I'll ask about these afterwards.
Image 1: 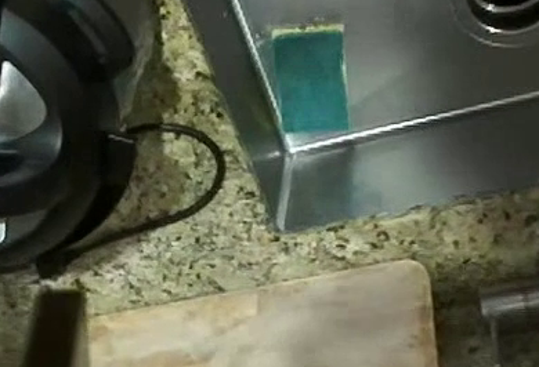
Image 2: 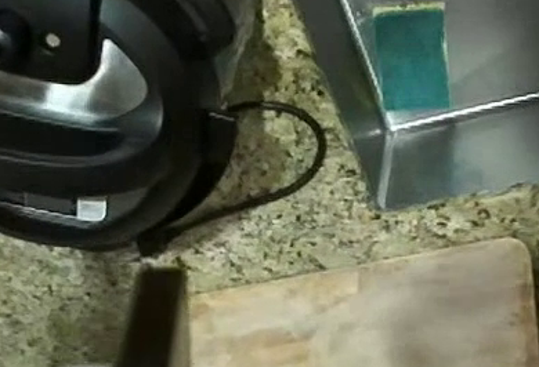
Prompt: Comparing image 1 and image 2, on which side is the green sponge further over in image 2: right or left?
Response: right

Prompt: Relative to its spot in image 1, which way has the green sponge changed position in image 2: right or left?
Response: right

